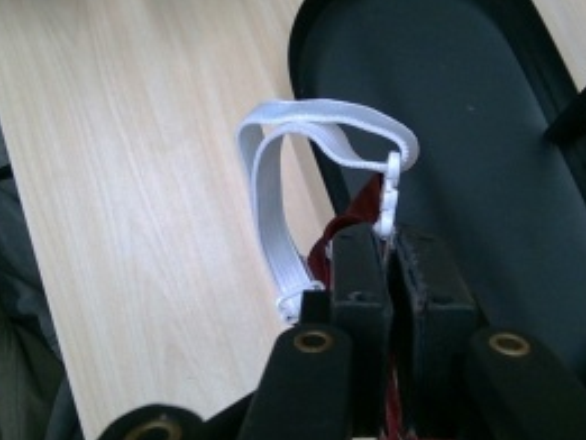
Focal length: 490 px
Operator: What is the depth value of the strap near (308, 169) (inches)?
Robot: 12.6
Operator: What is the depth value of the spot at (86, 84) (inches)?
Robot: 14.1
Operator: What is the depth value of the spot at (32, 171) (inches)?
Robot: 13.9
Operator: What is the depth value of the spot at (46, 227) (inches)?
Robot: 13.5
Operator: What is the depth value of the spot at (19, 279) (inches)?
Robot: 16.7
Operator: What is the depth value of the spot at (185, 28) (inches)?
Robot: 13.9
